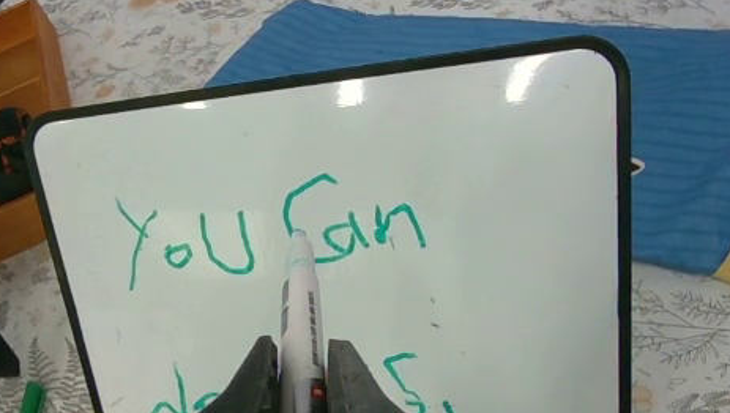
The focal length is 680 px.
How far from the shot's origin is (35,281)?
0.55m

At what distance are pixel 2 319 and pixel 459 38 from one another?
45.3 cm

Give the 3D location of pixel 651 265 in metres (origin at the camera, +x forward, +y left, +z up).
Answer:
(0.445, -0.181, -0.039)

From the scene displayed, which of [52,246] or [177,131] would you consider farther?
[52,246]

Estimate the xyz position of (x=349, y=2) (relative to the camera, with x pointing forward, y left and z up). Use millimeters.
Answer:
(709, 18, 204)

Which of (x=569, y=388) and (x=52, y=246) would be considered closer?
(x=569, y=388)

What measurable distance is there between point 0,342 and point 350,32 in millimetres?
405

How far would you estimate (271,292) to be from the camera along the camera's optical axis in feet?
1.15

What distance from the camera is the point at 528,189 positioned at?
320 millimetres

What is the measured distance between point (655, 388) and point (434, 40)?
35.5 cm

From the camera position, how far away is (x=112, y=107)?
341mm

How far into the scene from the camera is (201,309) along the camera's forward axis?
0.36 meters

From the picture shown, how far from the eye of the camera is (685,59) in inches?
20.60

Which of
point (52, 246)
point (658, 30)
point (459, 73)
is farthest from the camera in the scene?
point (658, 30)

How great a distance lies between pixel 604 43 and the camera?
0.30 meters

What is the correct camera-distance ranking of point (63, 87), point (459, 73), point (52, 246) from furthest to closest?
1. point (63, 87)
2. point (52, 246)
3. point (459, 73)

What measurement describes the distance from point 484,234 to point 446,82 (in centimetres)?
7.2

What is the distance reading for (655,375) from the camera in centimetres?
39.8

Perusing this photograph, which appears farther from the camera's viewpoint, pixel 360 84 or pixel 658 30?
pixel 658 30

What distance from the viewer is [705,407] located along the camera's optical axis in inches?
15.01

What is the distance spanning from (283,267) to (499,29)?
36.2 centimetres

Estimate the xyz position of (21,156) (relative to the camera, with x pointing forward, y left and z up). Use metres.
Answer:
(0.567, 0.295, 0.043)

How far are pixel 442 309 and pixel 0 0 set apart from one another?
865 millimetres
